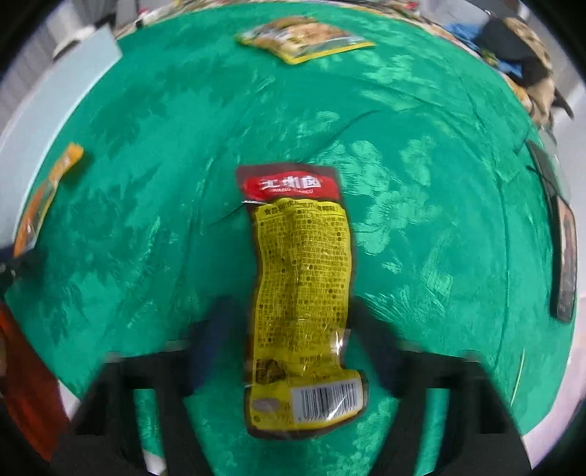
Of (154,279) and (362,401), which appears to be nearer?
(362,401)

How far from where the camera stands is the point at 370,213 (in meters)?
0.136

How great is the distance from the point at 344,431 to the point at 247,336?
3.45 inches

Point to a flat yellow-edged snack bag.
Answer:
(304, 38)

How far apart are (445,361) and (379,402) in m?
0.068

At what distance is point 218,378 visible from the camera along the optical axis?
11.1cm

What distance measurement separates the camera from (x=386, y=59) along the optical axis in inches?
7.58

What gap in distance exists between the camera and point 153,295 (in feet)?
0.404

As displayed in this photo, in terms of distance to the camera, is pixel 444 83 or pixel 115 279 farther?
pixel 444 83

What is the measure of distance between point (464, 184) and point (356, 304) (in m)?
0.140

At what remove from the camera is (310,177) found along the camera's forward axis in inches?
5.27

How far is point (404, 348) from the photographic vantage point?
7.5 centimetres

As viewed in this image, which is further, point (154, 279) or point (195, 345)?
point (154, 279)

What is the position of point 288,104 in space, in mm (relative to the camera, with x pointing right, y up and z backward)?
(-1, 114, -162)

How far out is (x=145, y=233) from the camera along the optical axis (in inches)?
5.28

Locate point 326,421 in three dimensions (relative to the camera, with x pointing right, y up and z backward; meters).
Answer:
(0.018, -0.089, -0.086)

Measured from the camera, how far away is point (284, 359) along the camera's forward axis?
0.332ft

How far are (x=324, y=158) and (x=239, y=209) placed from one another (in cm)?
6.7
